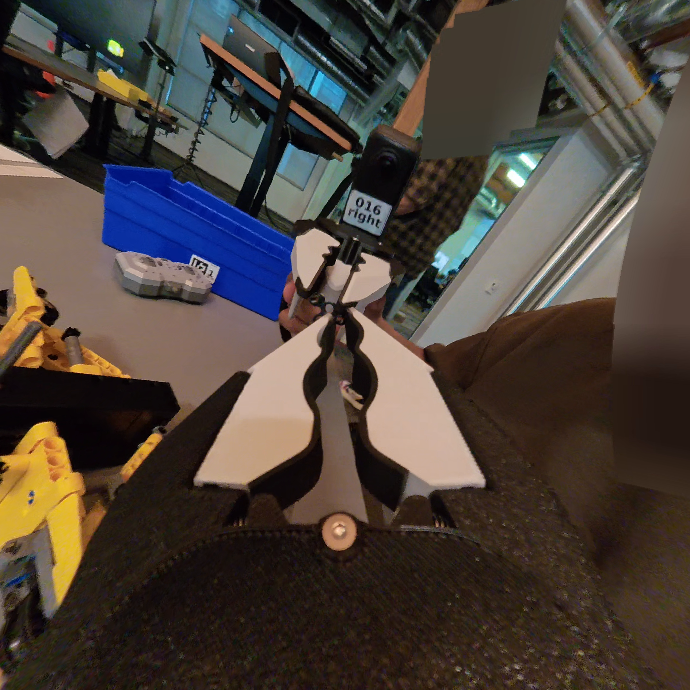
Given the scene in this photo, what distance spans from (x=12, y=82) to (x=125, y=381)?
296.4 cm

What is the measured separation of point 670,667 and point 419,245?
4.998ft

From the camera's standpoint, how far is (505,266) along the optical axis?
116.65 inches

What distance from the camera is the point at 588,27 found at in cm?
172.0

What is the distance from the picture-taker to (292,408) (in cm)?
8.2

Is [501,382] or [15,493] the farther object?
[501,382]

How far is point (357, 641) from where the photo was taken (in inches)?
1.59

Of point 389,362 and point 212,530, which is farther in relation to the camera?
point 389,362

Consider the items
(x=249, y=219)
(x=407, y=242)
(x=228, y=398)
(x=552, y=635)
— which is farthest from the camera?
(x=407, y=242)

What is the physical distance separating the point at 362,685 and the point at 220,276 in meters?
0.483

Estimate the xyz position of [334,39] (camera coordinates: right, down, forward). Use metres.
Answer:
(-0.130, -4.214, 4.054)

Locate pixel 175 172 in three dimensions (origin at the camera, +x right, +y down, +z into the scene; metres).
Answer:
(-2.385, -2.441, 4.163)

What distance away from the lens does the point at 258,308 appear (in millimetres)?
488

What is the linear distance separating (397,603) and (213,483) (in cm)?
4.2

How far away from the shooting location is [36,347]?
0.150 m

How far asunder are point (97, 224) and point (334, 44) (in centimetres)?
575.0

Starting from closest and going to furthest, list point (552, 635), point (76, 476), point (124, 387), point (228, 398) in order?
point (552, 635), point (228, 398), point (76, 476), point (124, 387)

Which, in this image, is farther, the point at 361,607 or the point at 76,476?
the point at 76,476

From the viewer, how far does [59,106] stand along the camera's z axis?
2188 mm

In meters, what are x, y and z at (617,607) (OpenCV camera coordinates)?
(0.154, 0.148, 0.166)

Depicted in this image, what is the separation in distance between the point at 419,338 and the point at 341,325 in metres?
3.322

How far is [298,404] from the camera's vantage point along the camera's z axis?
84 millimetres

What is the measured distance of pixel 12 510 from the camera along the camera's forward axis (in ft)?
0.386
